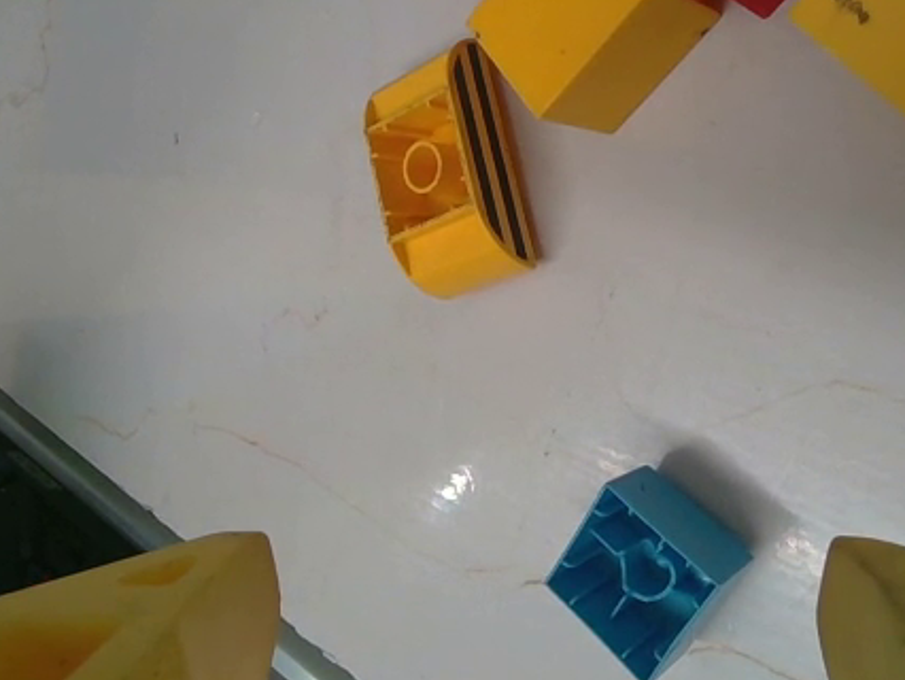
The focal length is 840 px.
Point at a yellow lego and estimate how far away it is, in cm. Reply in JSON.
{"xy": [591, 18], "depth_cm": 17.1}
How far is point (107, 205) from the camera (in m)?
0.346
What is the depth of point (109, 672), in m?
0.063
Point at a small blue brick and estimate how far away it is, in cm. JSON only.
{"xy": [649, 564], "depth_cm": 19.2}
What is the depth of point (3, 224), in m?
0.404
